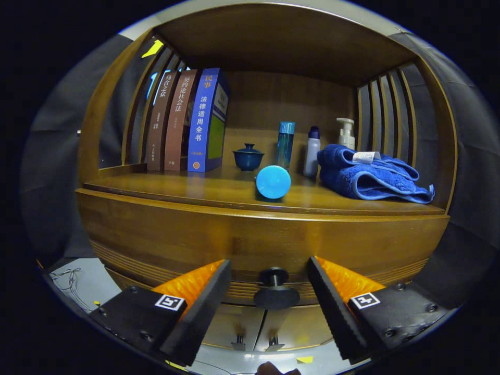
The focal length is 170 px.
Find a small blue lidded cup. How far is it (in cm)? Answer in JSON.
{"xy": [248, 157], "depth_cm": 36.6}
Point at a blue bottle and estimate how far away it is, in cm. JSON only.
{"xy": [285, 143], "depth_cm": 37.2}
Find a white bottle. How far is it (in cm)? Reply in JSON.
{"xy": [312, 151], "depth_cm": 36.4}
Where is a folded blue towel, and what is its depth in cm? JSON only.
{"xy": [373, 177], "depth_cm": 17.8}
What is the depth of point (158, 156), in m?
0.28
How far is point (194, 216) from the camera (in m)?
0.12
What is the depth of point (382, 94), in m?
0.29
